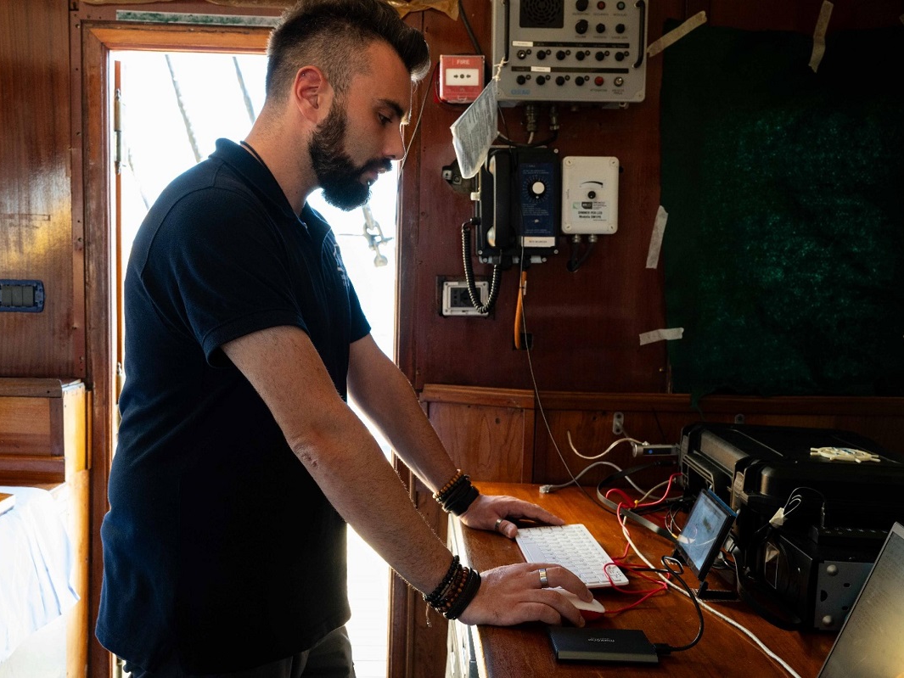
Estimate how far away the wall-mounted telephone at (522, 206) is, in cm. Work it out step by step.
Edges: (506, 147), (506, 265)
Physical size parallel to the image plane ≈ 35.5 cm
Size in pixels = 265 − 147 = 118 px
Focal length ≈ 740 px
Distance from the camera = focal length × physical size / size in pixels = 740 × 35.5 / 118 = 222.6 cm
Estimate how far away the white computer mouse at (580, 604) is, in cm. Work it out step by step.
Edges: (558, 587), (594, 618)
Physical size parallel to the image plane ≈ 8.1 cm
Size in pixels = √((594 − 558)² + (618 − 587)²) = 48 px
Distance from the camera = focal length × physical size / size in pixels = 740 × 8.1 / 48 = 124.9 cm
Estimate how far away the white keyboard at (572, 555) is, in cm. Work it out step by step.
Edges: (517, 533), (629, 581)
Physical size parallel to the image plane ≈ 25.1 cm
Size in pixels = √((629 − 517)² + (581 − 533)²) = 122 px
Distance from the camera = focal length × physical size / size in pixels = 740 × 25.1 / 122 = 152.2 cm
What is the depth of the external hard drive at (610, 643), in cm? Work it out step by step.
Edges: (551, 644), (655, 647)
Physical size parallel to the image plane ≈ 15.9 cm
Size in pixels = √((655 − 551)² + (647 − 644)²) = 104 px
Distance from the camera = focal length × physical size / size in pixels = 740 × 15.9 / 104 = 113.1 cm
